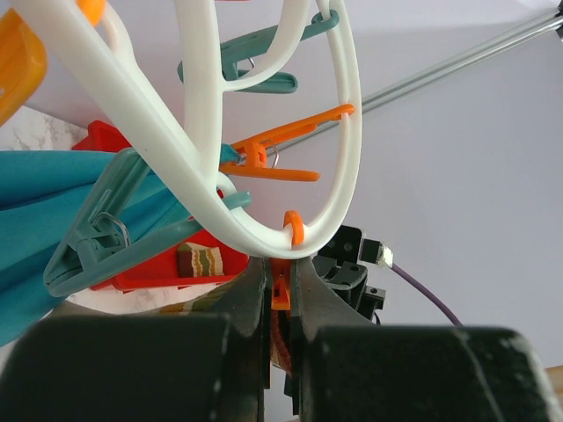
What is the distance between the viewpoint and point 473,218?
2.533 feet

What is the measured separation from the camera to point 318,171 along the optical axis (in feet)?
2.957

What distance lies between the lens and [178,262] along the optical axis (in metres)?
0.756

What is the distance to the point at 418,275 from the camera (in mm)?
790

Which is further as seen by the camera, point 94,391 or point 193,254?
point 193,254

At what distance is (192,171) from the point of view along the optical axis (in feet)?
0.303

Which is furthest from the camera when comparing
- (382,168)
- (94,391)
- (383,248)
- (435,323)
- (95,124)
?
(382,168)

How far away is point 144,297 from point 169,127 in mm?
625

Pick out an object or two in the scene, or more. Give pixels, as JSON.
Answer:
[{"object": "orange clip", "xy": [281, 291]}]

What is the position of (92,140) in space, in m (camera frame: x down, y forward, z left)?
(-0.119, 0.561, 0.319)

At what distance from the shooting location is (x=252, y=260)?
0.125 m

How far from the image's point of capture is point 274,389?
861mm

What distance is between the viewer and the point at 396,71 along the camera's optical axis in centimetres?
81.2

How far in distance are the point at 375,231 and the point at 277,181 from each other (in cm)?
29.3

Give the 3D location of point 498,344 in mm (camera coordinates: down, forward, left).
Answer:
(13, 32, -20)

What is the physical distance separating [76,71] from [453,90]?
914mm

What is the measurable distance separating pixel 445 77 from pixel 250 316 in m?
0.927

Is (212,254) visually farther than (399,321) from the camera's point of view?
Yes
